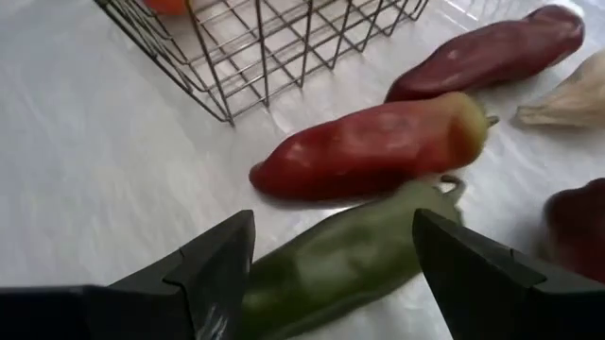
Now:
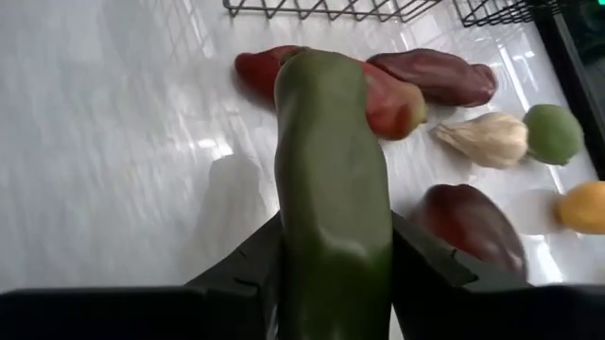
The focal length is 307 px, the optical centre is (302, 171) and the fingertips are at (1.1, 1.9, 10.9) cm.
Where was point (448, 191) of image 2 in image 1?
[575, 196]
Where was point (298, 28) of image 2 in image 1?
[301, 98]
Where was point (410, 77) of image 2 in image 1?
[452, 80]
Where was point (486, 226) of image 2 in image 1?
out of view
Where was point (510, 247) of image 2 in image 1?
out of view
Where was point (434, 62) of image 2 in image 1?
[473, 47]
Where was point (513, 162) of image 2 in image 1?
out of view
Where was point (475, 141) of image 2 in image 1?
[587, 105]
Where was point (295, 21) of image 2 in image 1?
[295, 92]
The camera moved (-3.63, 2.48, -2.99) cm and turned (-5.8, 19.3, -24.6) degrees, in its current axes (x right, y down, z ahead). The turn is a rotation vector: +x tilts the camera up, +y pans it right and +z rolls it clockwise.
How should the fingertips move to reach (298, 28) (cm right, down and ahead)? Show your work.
In image 1: (301, 98)
Lens distortion: small
With the camera's turn undone = (301, 98) rotated by (5.8, -19.3, 24.6) degrees = (236, 45)
Parallax in x = 236 - 298 = -62 px
Pixels from centre = 236 - 302 = -66 px
Depth = (focal length * move right - pixels from centre * move ahead) / parallax = (307 * (-3.63) - (-66) * (-2.99)) / (-62) = (-1114.41 - 197.34) / (-62) = -1311.75 / (-62) = 21.2 cm
Right of the camera = (x - centre x) * depth / focal length = (298 - 302) * 21.2 / 307 = -0.3 cm
Down from the camera = (y - centre y) * depth / focal length = (28 - 171) * 21.2 / 307 = -9.9 cm
Offset = (right, down, depth) - fingertips = (-0.3, -9.9, 21.2) - (1.1, 1.9, 10.9) = (-1.4, -11.8, 10.3) cm
Is that point where the fingertips would close? no
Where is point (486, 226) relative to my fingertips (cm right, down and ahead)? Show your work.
In image 1: out of view, so can't triangulate
Depth by eye ≈ 17.8 cm
Right of the camera = (x - centre x) * depth / focal length = (486 - 302) * 17.8 / 307 = 10.7 cm
Down from the camera = (y - centre y) * depth / focal length = (226 - 171) * 17.8 / 307 = 3.2 cm
Offset = (right, down, depth) - fingertips = (10.7, 3.2, 17.8) - (1.1, 1.9, 10.9) = (9.6, 1.3, 6.9) cm
Is that point where the fingertips would close? no
